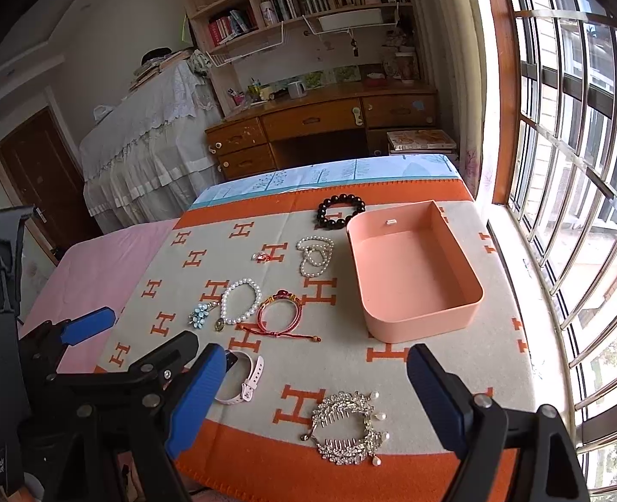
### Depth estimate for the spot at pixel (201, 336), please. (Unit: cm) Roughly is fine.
Roughly 33 cm.

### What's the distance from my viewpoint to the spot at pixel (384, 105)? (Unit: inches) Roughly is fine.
Around 39 in.

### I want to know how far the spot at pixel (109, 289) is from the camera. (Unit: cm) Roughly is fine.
I'd say 75 cm.

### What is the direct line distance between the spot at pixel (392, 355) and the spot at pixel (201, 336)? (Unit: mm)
Around 256 mm.

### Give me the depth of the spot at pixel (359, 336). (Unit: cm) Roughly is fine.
I'd estimate 28 cm.

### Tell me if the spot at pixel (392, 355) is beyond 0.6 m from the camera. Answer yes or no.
No

